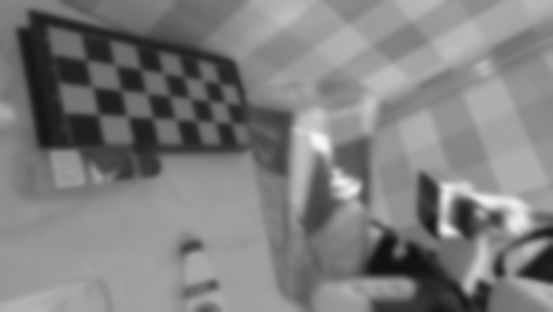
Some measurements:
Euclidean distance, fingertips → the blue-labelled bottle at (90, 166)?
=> About 41.1 cm.
